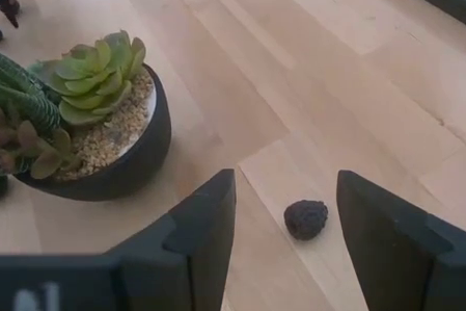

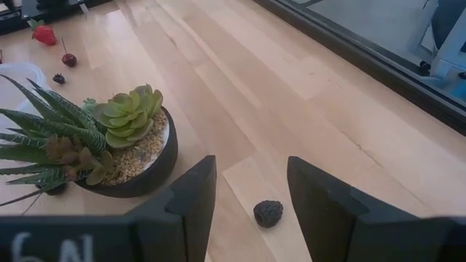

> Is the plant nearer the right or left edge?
left
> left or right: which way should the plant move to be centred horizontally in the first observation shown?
right
